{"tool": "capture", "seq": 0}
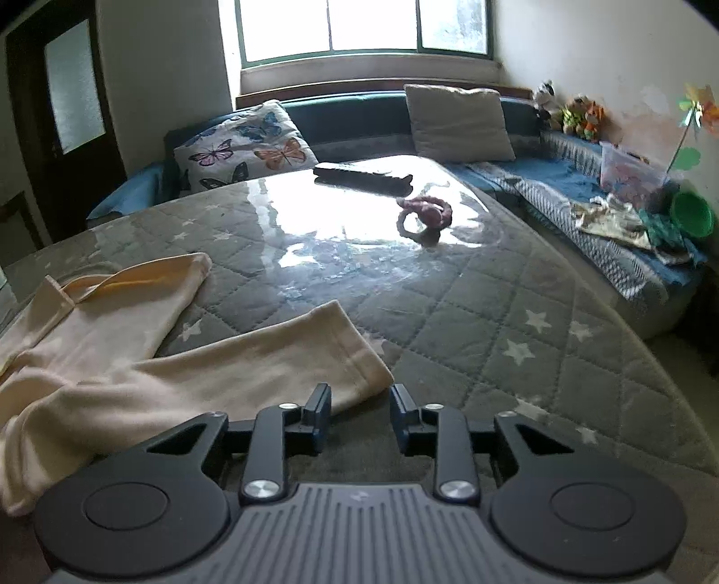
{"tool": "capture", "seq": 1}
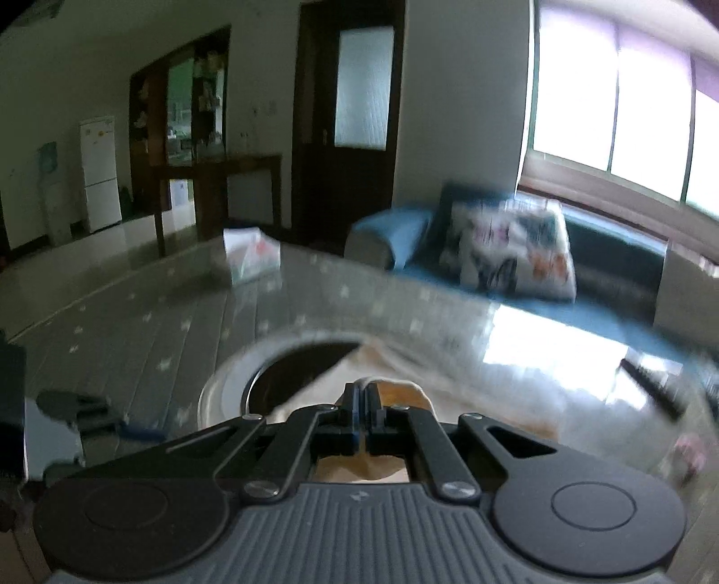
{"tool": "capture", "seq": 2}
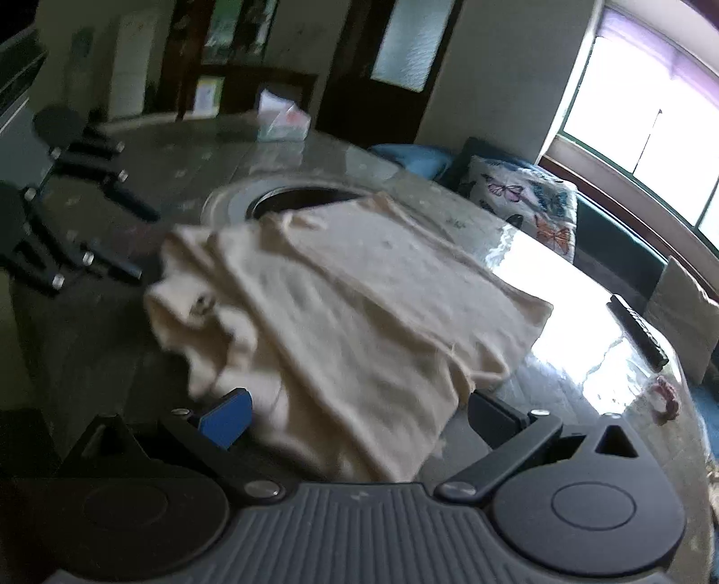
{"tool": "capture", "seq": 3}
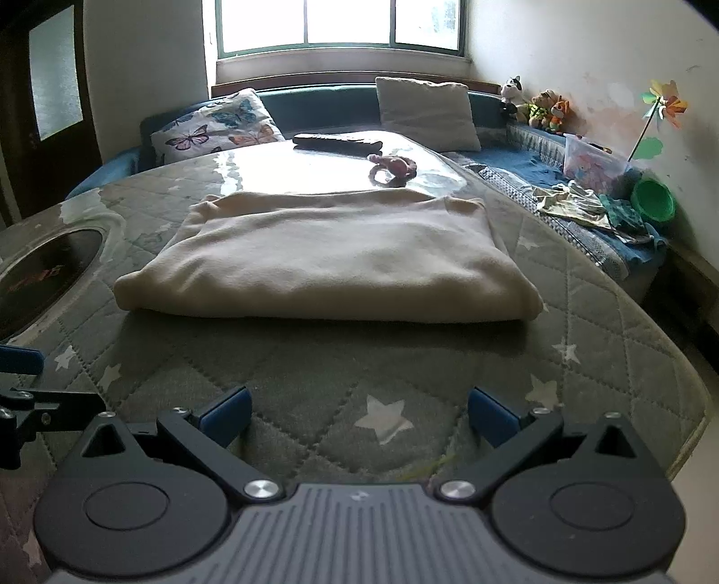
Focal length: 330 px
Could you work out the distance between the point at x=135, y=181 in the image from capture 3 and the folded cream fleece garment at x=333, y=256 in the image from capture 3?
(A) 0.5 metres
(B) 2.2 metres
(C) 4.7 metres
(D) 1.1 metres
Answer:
(A) 0.5 metres
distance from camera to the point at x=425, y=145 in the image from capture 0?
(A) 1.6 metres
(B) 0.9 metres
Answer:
(A) 1.6 metres
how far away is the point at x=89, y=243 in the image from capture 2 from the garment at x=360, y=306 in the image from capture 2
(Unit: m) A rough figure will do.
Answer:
0.2 metres
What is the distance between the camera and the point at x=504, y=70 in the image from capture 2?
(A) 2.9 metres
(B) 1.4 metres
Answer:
(B) 1.4 metres
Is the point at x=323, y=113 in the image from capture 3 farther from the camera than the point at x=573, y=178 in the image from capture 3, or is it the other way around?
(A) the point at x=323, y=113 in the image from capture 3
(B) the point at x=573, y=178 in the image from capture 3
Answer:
(A) the point at x=323, y=113 in the image from capture 3
